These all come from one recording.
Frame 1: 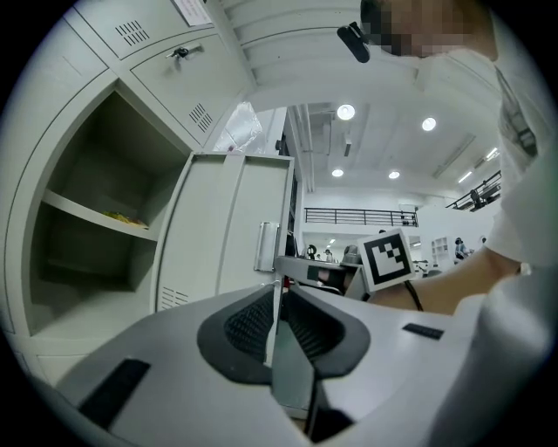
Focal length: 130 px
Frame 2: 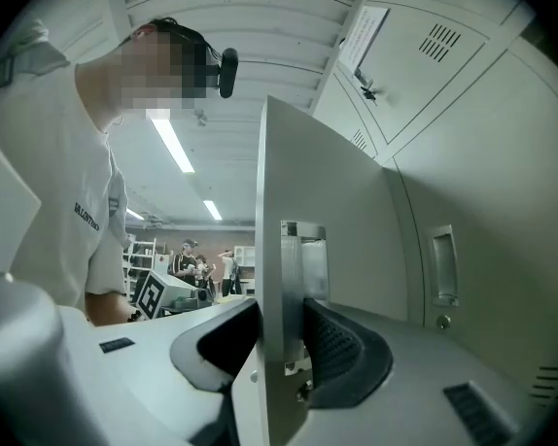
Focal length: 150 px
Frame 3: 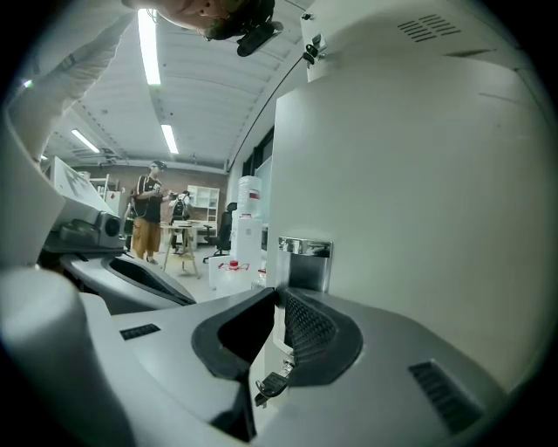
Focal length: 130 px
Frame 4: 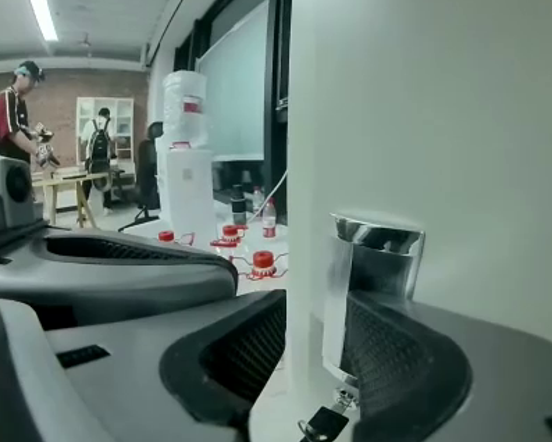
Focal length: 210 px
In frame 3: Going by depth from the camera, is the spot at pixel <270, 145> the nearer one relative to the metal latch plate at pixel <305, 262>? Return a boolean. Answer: false
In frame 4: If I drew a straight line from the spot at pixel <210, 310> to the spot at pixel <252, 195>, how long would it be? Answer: 1.51 m
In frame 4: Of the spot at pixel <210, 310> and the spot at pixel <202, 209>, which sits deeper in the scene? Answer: the spot at pixel <202, 209>
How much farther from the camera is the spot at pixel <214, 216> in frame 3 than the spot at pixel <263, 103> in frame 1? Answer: 2.96 m
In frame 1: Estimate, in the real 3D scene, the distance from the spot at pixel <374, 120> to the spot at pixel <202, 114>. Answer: 4.76 m
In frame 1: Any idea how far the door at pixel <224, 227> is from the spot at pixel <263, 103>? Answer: 1.52 m
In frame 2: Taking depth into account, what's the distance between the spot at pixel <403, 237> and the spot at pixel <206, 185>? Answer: 3.31 m
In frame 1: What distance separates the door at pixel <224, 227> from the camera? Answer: 0.23 m
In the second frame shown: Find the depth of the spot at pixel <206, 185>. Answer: 2.89 m
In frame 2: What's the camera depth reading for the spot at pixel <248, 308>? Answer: 0.08 m
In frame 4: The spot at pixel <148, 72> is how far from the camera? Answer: 3.12 m
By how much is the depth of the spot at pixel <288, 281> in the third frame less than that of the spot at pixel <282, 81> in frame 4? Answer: 0.91 m
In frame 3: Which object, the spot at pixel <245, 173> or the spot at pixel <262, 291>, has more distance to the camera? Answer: the spot at pixel <245, 173>
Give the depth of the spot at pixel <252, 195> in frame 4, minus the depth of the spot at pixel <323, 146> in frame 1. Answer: -2.68 m
